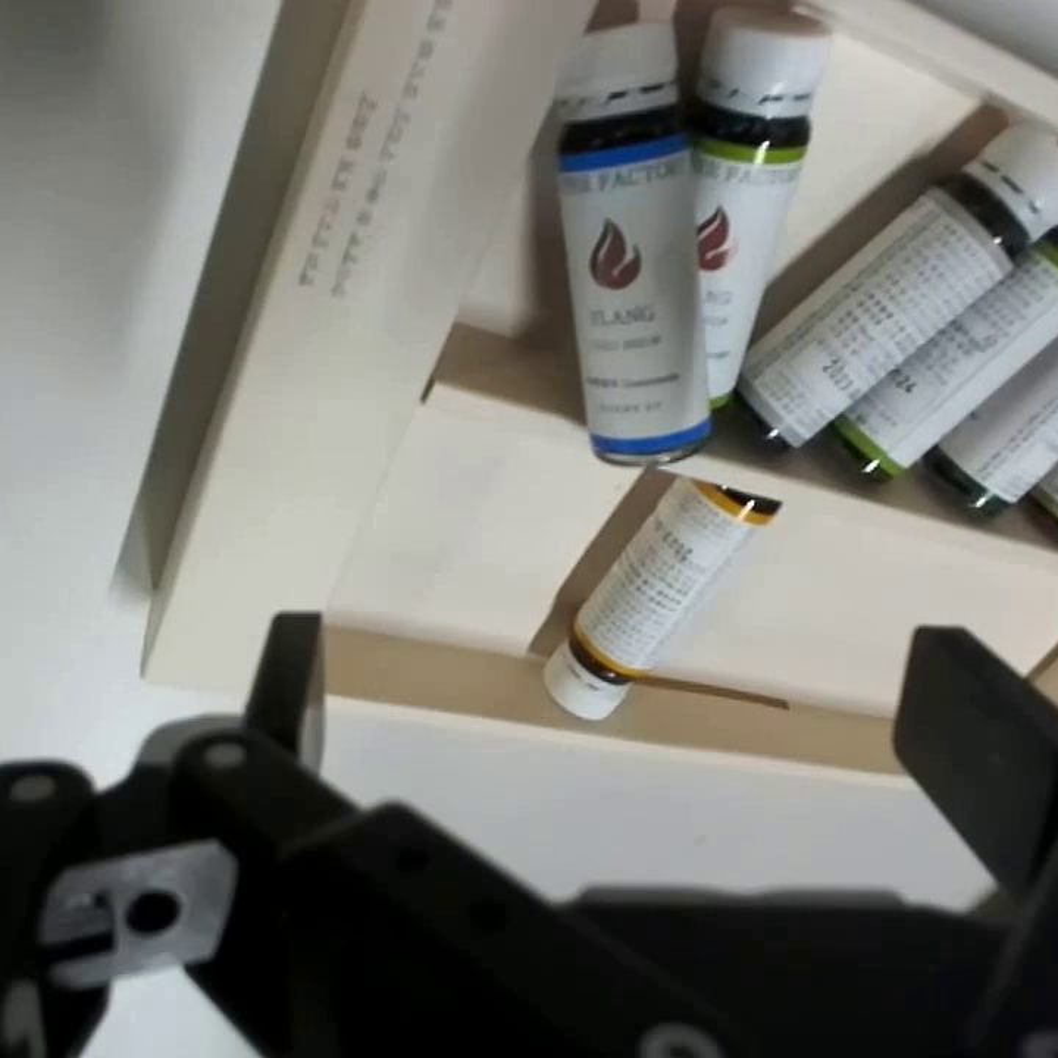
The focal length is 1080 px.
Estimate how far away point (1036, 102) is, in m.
0.197
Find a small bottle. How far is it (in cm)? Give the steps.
Pixel: (923, 269)
Edges: (869, 243), (940, 327)
Size in pixels = sqrt((940 - 869)^2 + (327 - 243)^2) = 110 px
Physical size: about 2.3 cm
Depth = focal length * physical size / size in pixels = 1080 * 2.3 / 110 = 22.6 cm
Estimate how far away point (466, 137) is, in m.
0.181
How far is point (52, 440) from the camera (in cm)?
23.6
